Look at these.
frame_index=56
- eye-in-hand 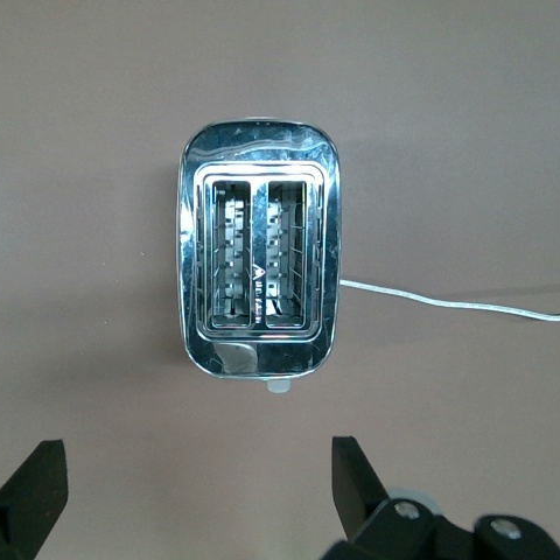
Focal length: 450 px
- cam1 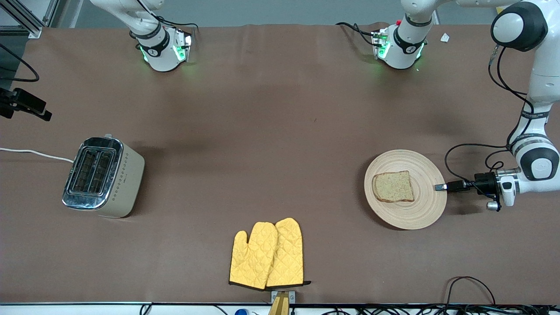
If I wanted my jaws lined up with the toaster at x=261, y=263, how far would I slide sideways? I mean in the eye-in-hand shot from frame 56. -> Compared with the fingertips, the toaster at x=261, y=263 sits off to the side by 4.3 cm right.
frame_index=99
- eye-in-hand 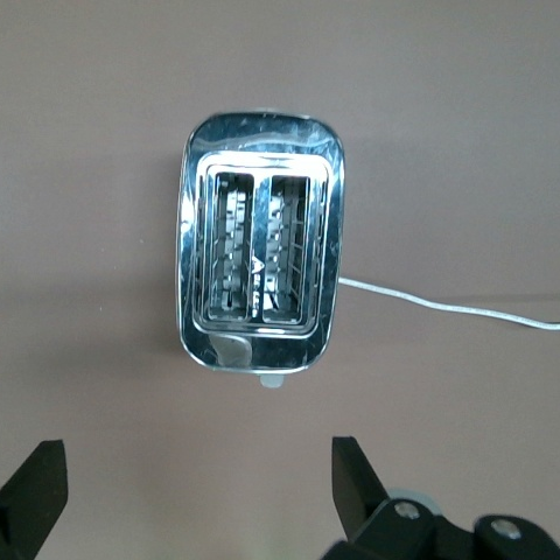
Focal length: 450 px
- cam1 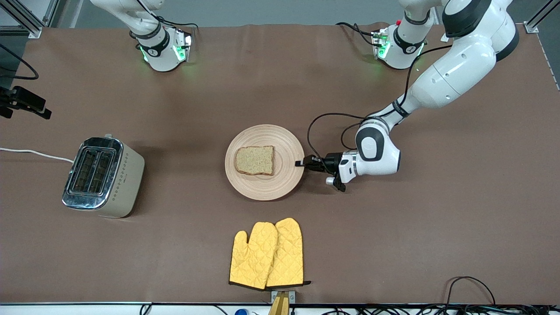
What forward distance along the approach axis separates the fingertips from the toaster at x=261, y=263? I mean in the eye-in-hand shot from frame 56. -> The along-axis distance from the fingertips to the toaster at x=261, y=263 works out to 27.0 cm.
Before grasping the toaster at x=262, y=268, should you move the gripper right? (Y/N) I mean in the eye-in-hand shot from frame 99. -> Y
